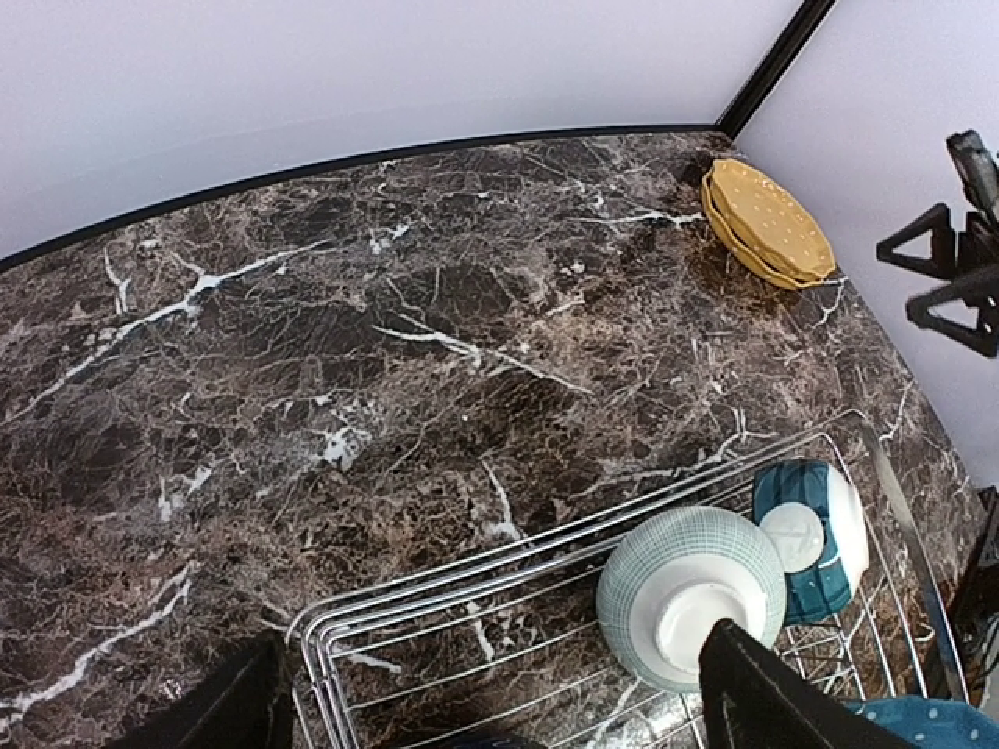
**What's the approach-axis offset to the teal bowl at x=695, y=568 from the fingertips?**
~5 inches

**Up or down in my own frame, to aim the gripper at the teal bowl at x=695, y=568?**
down

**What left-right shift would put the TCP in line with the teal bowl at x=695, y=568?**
right: 4 inches

